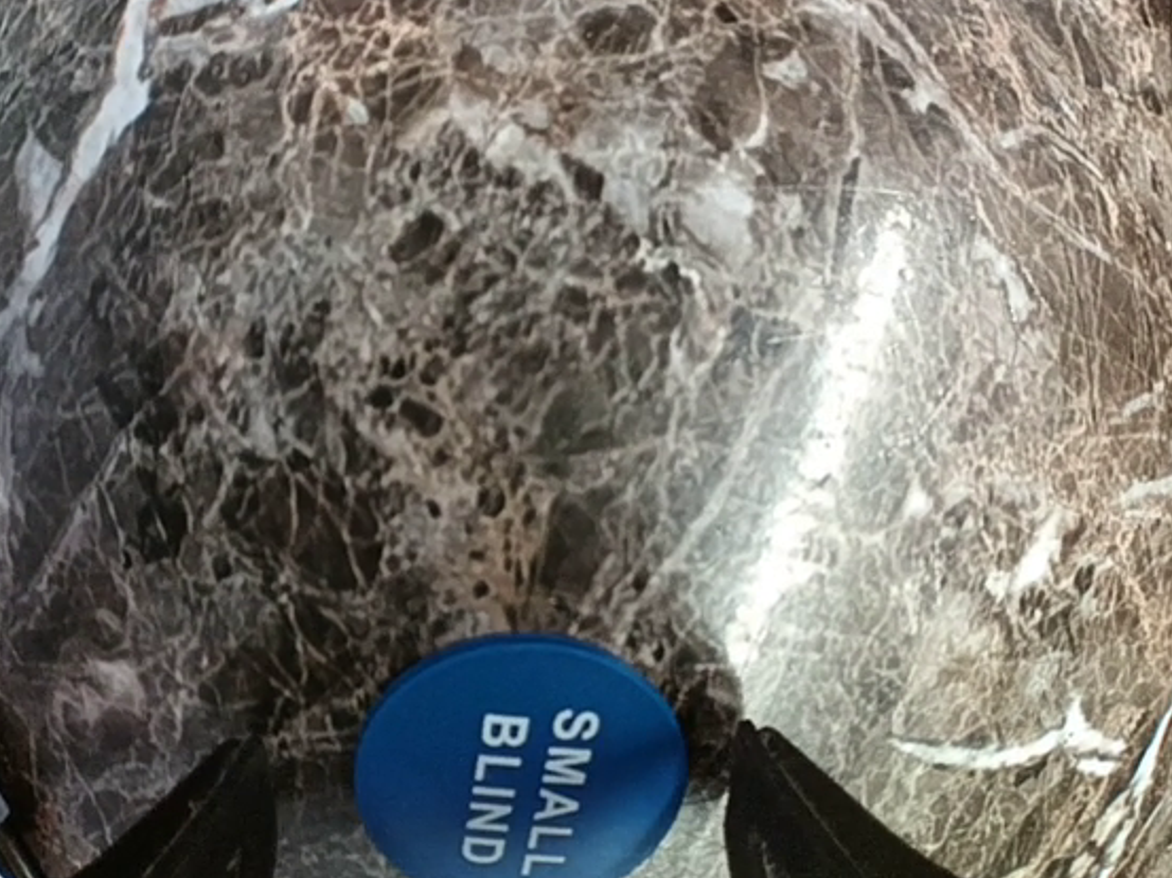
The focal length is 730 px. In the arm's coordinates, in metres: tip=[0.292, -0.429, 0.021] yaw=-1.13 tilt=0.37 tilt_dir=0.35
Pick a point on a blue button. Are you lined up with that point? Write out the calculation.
Blue button: at (524, 768)
Where the gripper would land: (501, 776)
Error right in the picture ≈ 0.004 m
Error up in the picture ≈ 0.003 m
Picture right, in the arm's axes = (cos(yaw), sin(yaw)) = (cos(-1.13), sin(-1.13)) = (0.427, -0.904)
Picture up, in the arm's axes = (-sin(yaw), cos(yaw)) = (0.904, 0.427)
Move = error right × picture right + error up × picture up = 0.004 × (0.427, -0.904) + 0.003 × (0.904, 0.427) = (0.004, -0.002) m
Target = tip + move = (0.292, -0.429) + (0.004, -0.002) = (0.296, -0.431) m
Length of the move = √(0.004² + (-0.002)²) = 0.004 m
Lined up (within 0.02 m)? 0.004 < 0.02, so yes
